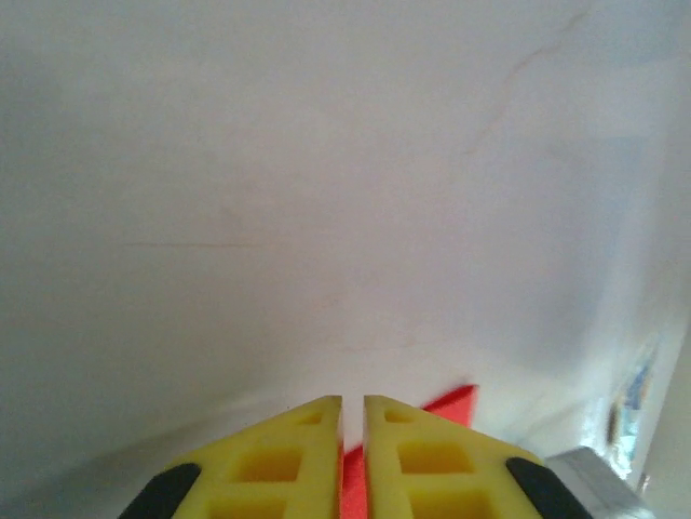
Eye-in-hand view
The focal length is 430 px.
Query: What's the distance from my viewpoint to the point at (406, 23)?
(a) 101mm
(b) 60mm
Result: a
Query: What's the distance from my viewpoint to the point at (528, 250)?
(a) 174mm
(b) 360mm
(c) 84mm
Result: a
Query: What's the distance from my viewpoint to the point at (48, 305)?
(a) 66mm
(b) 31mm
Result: a
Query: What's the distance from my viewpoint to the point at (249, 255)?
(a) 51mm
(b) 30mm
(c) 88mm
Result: c
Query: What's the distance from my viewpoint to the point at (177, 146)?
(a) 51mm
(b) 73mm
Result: b
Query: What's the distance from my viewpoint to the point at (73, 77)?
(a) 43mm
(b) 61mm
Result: b
